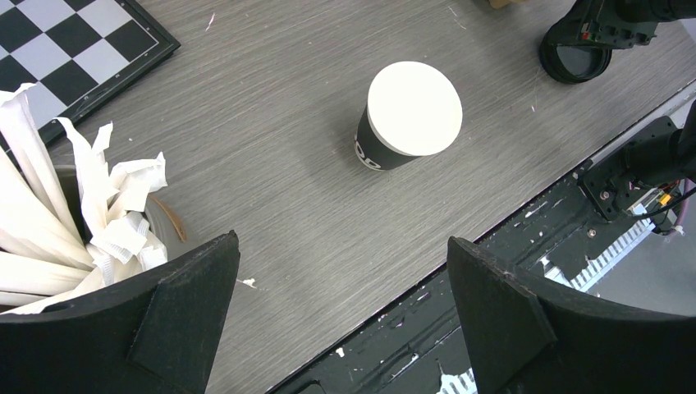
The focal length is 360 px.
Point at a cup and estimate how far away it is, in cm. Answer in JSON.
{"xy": [409, 126], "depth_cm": 30.7}
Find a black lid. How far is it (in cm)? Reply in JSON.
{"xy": [574, 63], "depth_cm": 47.7}
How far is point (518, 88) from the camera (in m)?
0.48
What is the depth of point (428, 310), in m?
0.40
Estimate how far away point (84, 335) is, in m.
0.06
